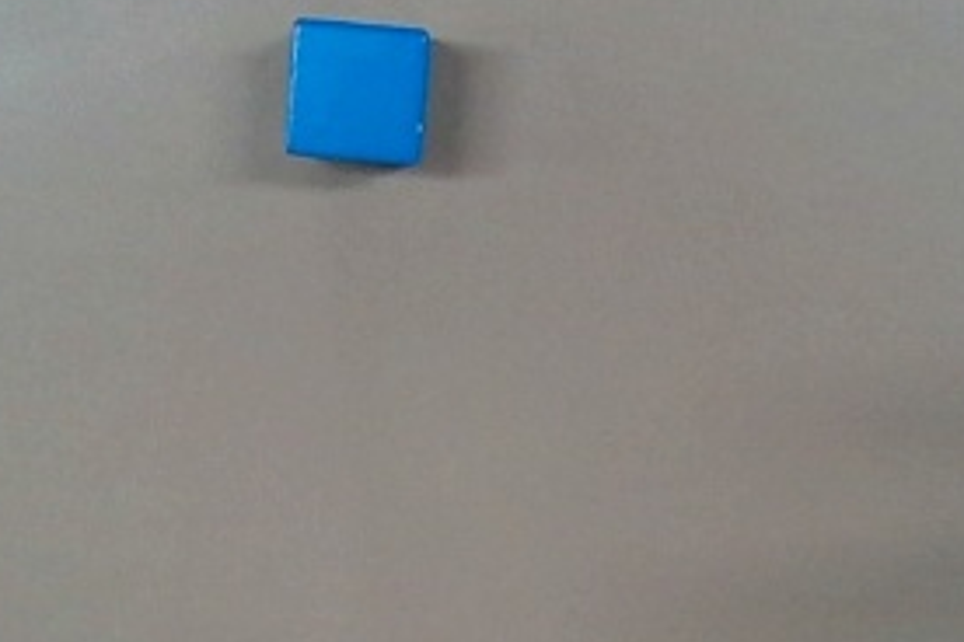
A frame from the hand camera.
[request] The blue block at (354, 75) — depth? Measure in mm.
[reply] Around 488 millimetres.
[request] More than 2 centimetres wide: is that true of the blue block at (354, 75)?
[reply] Yes.
